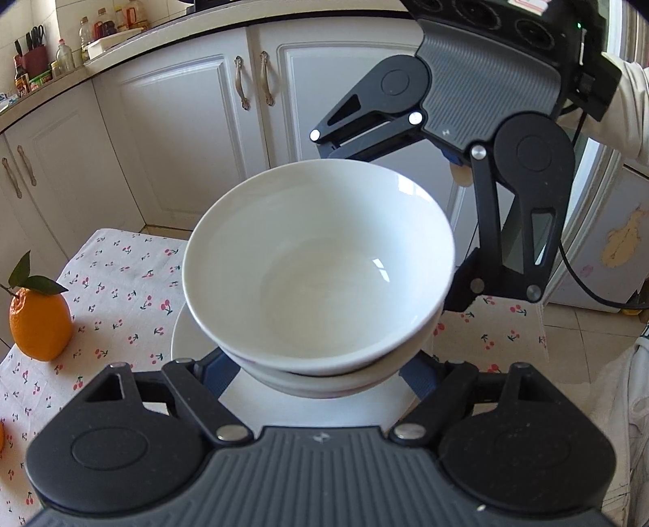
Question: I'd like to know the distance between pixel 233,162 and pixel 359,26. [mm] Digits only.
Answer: 502

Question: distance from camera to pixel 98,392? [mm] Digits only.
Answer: 68

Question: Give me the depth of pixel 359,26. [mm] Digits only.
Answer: 460

